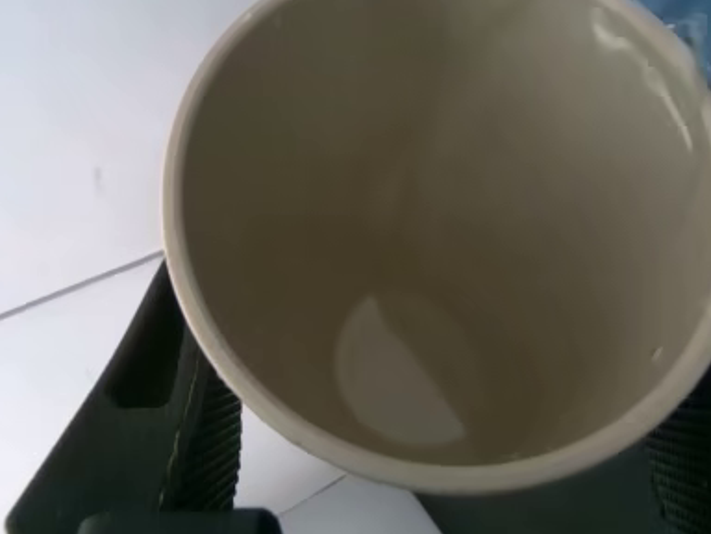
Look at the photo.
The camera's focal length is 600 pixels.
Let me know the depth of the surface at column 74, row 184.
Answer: 34.4 centimeters.
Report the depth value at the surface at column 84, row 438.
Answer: 7.6 centimeters.
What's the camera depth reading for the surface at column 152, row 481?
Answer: 7.1 centimeters.
